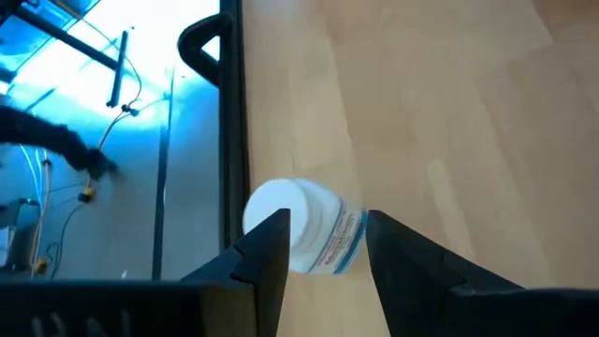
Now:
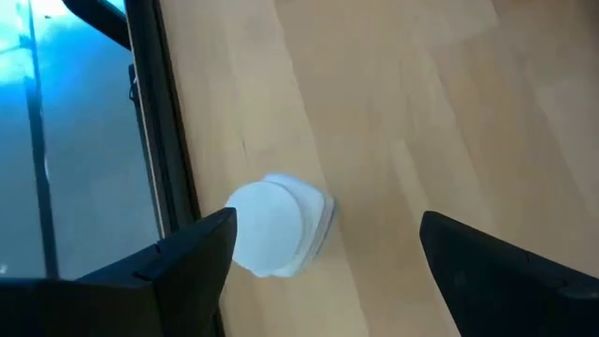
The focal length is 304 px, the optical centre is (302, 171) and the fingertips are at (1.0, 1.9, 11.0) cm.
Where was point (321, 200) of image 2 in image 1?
[337, 205]
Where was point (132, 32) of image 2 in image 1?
[221, 75]
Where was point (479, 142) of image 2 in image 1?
[524, 160]
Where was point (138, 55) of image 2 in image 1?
[222, 93]
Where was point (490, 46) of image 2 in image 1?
[542, 64]
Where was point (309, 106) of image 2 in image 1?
[353, 131]
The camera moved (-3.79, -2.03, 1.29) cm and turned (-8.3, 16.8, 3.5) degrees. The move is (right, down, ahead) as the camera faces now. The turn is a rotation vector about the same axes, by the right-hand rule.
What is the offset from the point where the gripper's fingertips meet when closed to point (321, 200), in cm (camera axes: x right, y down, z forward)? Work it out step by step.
In image 1: (337, 205)
Lens distortion: small
Corrected for the turn = (337, 205) rotated by (8.3, -16.8, -3.5) degrees = (248, 161)
Parallax in x = 248 - 321 = -73 px
Pixels from centre = 248 - 302 = -54 px
Depth = (focal length · move right - pixels from centre · move ahead) / parallax = (304 · (-3.79) - (-54) · 1.29) / (-73) = (-1152.16 - (-69.66)) / (-73) = -1082.5 / (-73) = 14.8 cm
Right of the camera = (x - centre x) · depth / focal length = (321 - 302) · 14.8 / 304 = 0.9 cm
Down from the camera = (y - centre y) · depth / focal length = (200 - 171) · 14.8 / 304 = 1.4 cm
Offset = (right, down, depth) - fingertips = (0.9, 1.4, 14.8) - (1.0, 1.9, 11.0) = (-0.1, -0.5, 3.8) cm
Between the fingers? no
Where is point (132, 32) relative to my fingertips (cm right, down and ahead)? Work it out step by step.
In image 1: (221, 75)
Lens distortion: small
Corrected for the turn = (221, 75) rotated by (8.3, -16.8, -3.5) degrees = (96, 15)
Parallax in x = 96 - 132 = -36 px
Pixels from centre = 96 - 302 = -206 px
Depth = (focal length · move right - pixels from centre · move ahead) / parallax = (304 · (-3.79) - (-206) · 1.29) / (-36) = (-1152.16 - (-265.74)) / (-36) = -886.42 / (-36) = 24.6 cm
Right of the camera ≈ -13.9 cm
Down from the camera ≈ -11.4 cm
Offset = (right, down, depth) - fingertips = (-13.9, -11.4, 24.6) - (1.0, 1.9, 11.0) = (-14.9, -13.3, 13.6) cm
Between the fingers? no
